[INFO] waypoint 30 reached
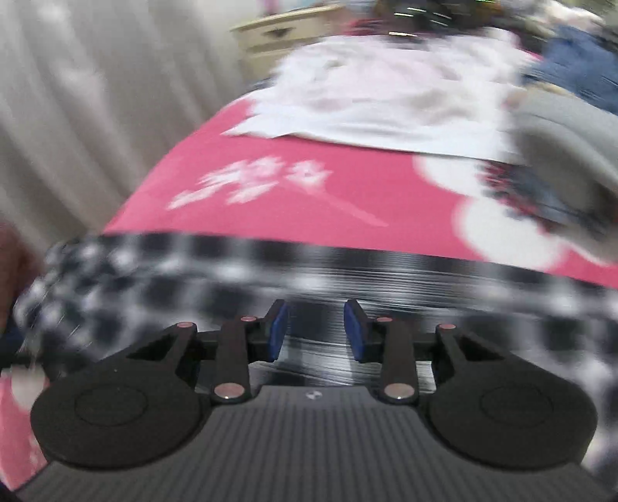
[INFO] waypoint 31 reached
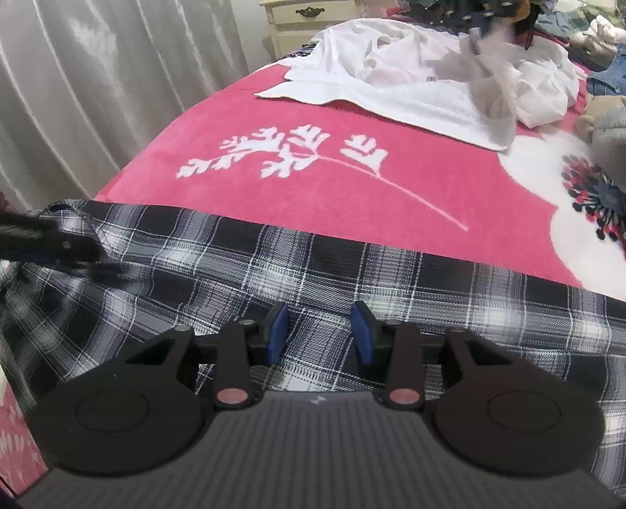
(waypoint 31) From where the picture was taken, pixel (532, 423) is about 43 mm away.
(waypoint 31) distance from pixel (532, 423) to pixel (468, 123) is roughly 266 mm
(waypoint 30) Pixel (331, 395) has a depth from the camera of 62 mm.
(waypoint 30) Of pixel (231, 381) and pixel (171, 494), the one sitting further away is pixel (231, 381).
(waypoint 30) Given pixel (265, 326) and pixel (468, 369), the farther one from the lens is pixel (265, 326).
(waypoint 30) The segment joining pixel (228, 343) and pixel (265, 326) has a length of 23 mm.
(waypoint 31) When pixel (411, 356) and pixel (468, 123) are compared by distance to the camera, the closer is pixel (411, 356).
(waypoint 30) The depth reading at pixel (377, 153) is 290 mm.
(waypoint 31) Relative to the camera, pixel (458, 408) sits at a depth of 53 mm.
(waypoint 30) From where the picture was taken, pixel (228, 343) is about 85 mm away.
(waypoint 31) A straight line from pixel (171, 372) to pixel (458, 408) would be 69 mm long.
